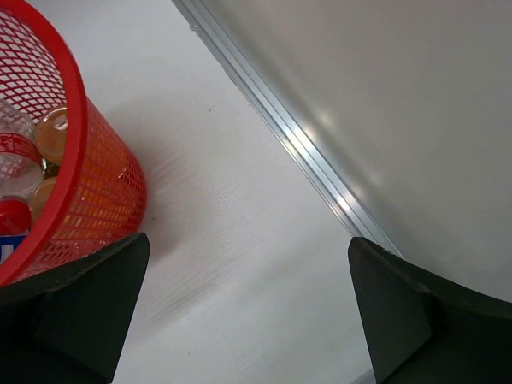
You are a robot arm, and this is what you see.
### left or right for the bin @ (91, 194)
left

### I need the distance between the fingertips and the aluminium rail @ (330, 190). [cm]
30.0

### How far is the bin @ (91, 194) in front of your fingers, counting only the direction they point? [cm]
10.1

